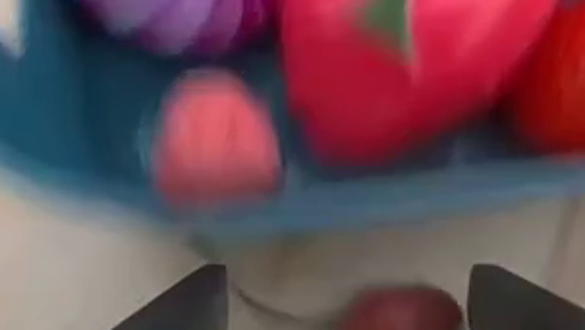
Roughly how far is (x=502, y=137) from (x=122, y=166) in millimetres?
78

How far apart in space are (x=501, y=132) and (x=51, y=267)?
0.098m

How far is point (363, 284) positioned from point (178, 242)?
4.0 cm

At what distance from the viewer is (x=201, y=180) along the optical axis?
10.5 cm

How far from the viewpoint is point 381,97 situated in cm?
10.2

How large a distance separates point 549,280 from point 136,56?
99 millimetres

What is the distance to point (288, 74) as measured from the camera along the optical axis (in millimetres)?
112

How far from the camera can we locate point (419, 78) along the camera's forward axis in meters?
0.099

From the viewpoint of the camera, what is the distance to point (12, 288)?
130 mm

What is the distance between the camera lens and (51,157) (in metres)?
0.100

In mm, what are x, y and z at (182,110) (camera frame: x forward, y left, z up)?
(107, 19, 9)

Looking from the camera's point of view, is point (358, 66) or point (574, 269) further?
point (574, 269)

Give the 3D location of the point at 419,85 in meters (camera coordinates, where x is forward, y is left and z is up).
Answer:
(0.100, -0.020, 0.013)

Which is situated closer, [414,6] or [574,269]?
[414,6]

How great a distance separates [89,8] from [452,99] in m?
0.071

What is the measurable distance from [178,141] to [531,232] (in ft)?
0.257

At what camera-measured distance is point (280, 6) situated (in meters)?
0.122

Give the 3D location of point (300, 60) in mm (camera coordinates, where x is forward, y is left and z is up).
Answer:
(107, -1, 18)

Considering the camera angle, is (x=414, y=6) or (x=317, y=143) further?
(x=317, y=143)

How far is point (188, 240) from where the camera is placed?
13.2cm

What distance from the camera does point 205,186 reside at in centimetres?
10.5
